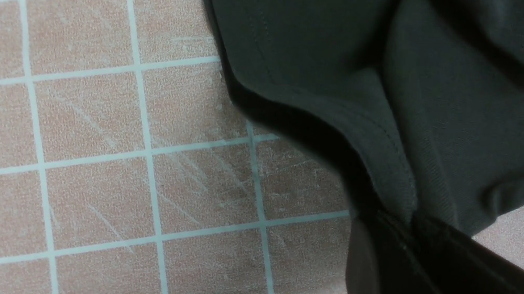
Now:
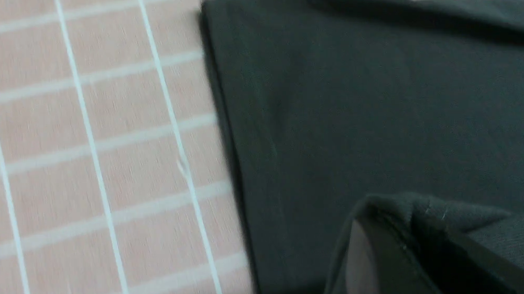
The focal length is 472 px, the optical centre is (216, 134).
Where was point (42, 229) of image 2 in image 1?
out of view
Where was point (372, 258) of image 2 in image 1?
on the gripper
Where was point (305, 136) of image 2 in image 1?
out of view
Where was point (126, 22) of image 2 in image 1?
out of view
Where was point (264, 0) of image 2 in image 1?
out of view
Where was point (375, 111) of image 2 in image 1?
out of view
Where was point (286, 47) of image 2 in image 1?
out of view
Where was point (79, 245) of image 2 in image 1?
out of view
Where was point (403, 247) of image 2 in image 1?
on the gripper
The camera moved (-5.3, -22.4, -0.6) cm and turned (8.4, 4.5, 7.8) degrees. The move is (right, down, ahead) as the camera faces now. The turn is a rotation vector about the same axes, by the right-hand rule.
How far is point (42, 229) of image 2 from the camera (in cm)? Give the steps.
In image 1: out of view, so can't triangulate
Depth: about 24.9 cm
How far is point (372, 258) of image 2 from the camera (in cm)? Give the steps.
In image 1: it moves with the camera, so can't triangulate
Depth: about 9.8 cm
